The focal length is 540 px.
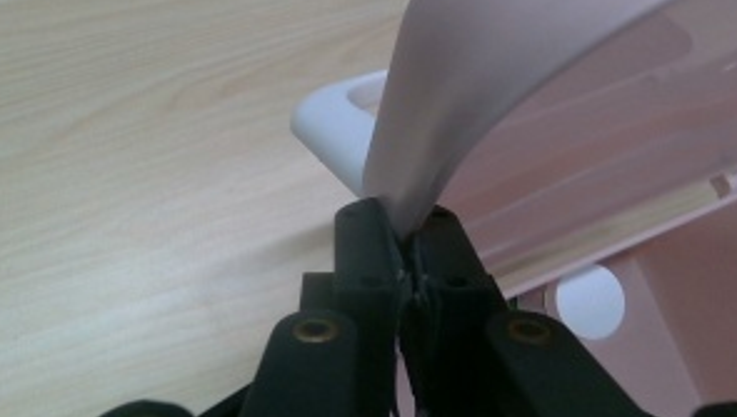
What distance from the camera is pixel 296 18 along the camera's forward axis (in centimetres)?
35.4

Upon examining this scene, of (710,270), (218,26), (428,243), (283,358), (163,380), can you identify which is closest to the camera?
(283,358)

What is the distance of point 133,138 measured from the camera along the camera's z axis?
317 millimetres

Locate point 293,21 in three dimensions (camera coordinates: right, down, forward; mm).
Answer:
(-50, -123, 354)

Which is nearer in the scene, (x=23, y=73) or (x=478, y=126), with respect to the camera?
(x=478, y=126)

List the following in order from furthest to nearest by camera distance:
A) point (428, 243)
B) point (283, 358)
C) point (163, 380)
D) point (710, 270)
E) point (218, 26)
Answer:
1. point (218, 26)
2. point (710, 270)
3. point (163, 380)
4. point (428, 243)
5. point (283, 358)

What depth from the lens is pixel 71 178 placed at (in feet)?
1.002

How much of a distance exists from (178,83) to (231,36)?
4.6cm

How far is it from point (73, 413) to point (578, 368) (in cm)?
29.7

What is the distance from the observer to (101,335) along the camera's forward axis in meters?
0.292

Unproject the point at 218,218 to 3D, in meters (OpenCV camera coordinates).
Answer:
(-0.089, 0.006, 0.318)

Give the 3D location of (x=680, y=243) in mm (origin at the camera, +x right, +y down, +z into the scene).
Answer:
(184, 21, 328)

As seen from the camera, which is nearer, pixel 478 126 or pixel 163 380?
pixel 478 126

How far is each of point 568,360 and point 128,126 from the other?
0.310m

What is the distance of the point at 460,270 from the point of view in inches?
3.37

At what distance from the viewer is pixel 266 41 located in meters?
0.347

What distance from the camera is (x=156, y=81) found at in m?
0.327

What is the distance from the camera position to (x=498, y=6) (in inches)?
3.06

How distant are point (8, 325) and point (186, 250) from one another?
102mm

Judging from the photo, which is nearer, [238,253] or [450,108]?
[450,108]

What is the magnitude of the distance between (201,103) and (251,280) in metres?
0.114

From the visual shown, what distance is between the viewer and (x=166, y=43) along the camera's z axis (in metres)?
0.334

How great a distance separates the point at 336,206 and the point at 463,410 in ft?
0.838
